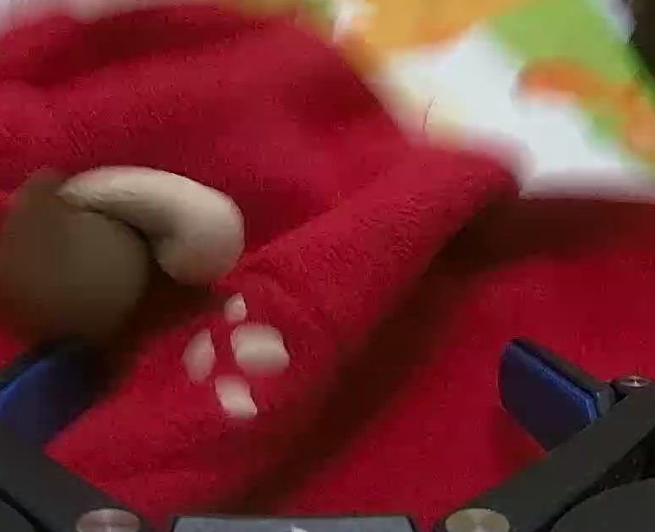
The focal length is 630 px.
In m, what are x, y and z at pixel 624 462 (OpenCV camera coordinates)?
(0.039, 0.026, 0.073)

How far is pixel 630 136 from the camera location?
0.545m

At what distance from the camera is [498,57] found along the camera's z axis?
607 millimetres

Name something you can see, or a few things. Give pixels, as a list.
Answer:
- red fleece garment [370, 265]
- tan curl [166, 217]

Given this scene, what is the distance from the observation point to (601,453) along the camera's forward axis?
0.239 ft

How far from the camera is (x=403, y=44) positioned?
0.591 metres

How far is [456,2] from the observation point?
64.7cm

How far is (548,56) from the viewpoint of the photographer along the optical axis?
62.4cm

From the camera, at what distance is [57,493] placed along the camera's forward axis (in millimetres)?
62

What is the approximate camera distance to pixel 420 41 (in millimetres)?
601

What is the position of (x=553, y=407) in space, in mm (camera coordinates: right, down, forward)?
(40, 26, 104)
